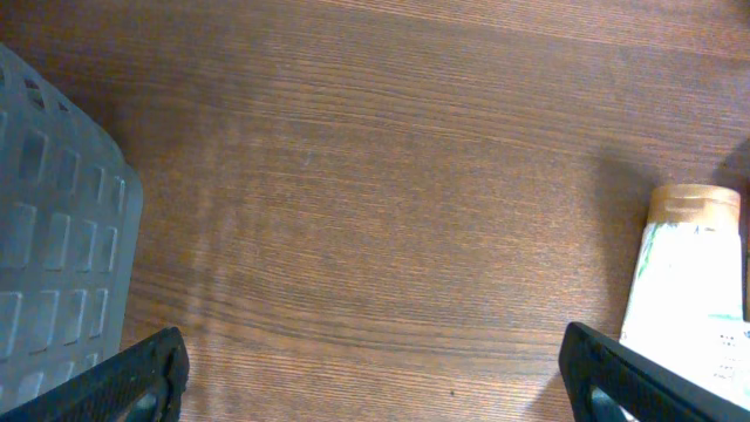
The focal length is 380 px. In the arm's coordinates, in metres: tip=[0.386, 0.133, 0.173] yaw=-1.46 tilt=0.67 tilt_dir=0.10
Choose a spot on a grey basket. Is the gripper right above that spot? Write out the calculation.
Grey basket: pixel (72, 192)
Going straight down, the gripper lands at: (370, 312)
Error right in the image ≈ -0.159 m
Error up in the image ≈ 0.063 m
Image right, in the arm's axes = (cos(yaw), sin(yaw)) = (cos(-1.46), sin(-1.46)) = (0.111, -0.994)
Image up, in the arm's axes = (-sin(yaw), cos(yaw)) = (0.994, 0.111)
Move = error right × image right + error up × image up = -0.159 × (0.111, -0.994) + 0.063 × (0.994, 0.111) = (0.045, 0.165) m
Target = tip + move = (0.386, 0.133) + (0.045, 0.165) = (0.431, 0.298) m
Length of the move = √(0.045² + 0.165²) = 0.171 m
Lined up (within 0.02 m)? 0.171 ≥ 0.02, so no
